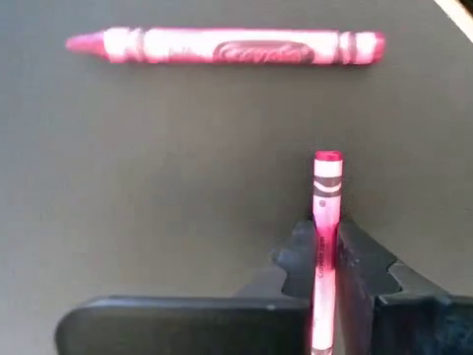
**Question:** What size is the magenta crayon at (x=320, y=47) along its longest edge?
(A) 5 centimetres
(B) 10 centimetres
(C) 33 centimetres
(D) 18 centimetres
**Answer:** B

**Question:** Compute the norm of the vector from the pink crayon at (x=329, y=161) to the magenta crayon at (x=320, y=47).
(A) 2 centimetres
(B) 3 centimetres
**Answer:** B

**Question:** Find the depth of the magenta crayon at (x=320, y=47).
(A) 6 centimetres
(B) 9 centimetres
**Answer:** B

